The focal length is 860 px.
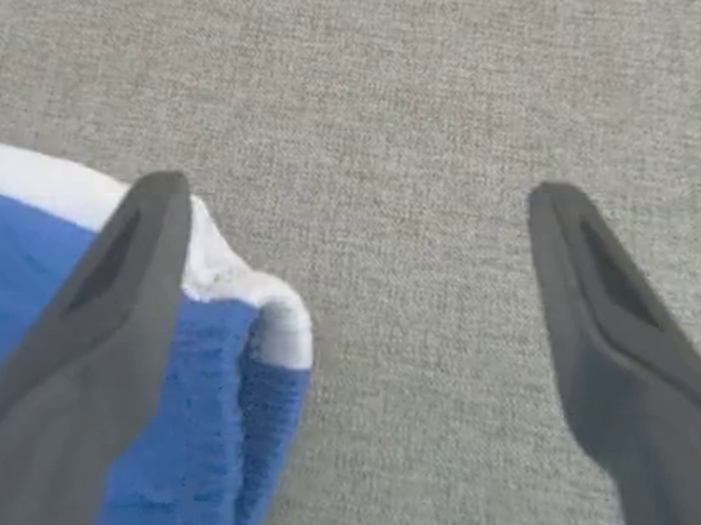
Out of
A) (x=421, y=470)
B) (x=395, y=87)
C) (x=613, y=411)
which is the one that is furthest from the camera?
(x=395, y=87)

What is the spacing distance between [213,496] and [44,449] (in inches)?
3.58

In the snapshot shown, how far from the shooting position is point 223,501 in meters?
0.16

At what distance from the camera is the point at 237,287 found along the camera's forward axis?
157 mm

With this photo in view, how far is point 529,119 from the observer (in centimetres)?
18.8

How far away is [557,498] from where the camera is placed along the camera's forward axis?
0.17 metres

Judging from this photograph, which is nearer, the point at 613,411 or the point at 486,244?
the point at 613,411

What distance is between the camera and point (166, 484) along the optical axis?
6.29 inches

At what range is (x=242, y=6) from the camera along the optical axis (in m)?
0.20

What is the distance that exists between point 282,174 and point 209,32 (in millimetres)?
41

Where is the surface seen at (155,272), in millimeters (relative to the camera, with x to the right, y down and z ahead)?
(-20, 1, 90)

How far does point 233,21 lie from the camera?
0.20 metres

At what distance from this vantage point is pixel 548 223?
0.10 meters

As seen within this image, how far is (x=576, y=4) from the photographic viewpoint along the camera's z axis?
0.20m

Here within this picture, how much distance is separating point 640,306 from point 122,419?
0.170 ft

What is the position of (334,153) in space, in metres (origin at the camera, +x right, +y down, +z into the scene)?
(-0.003, -0.024, 0.186)

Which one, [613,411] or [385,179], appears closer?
[613,411]

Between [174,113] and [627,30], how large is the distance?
0.11 m

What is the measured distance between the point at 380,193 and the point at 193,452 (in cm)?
6.4

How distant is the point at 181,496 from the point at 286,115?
8.0 centimetres

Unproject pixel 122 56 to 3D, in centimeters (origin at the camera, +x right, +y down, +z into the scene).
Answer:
(-5.3, -4.8, 19.4)

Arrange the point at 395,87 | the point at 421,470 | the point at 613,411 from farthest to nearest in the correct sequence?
the point at 395,87 > the point at 421,470 > the point at 613,411

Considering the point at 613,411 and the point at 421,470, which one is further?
the point at 421,470
